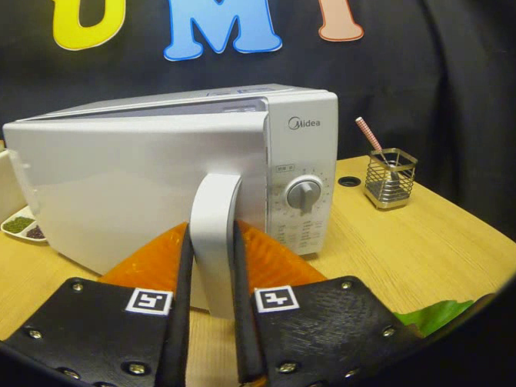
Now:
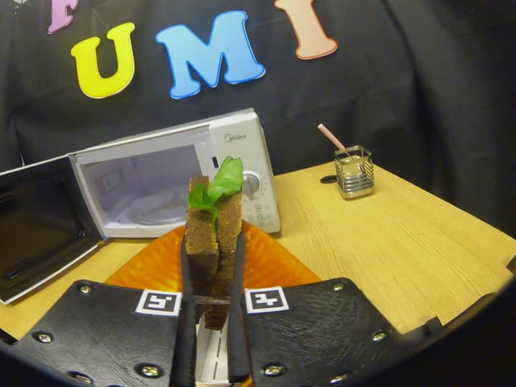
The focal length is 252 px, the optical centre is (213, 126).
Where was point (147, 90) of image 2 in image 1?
[135, 46]
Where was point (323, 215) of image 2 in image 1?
[359, 228]
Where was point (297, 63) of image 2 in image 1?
[318, 43]
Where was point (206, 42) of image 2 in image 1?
[219, 1]
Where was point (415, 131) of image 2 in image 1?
[426, 139]
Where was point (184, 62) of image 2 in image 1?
[188, 19]
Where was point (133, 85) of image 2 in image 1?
[119, 38]
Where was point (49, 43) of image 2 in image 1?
out of view
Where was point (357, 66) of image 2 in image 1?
[381, 60]
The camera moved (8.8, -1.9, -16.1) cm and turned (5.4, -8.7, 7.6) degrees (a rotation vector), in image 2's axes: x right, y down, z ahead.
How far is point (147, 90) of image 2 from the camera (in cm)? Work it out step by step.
In image 1: (135, 46)
Lens distortion: too large to triangulate
Depth: about 88.4 cm
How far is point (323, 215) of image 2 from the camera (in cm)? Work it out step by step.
In image 1: (359, 228)
Lens distortion: too large to triangulate
Depth: about 42.3 cm
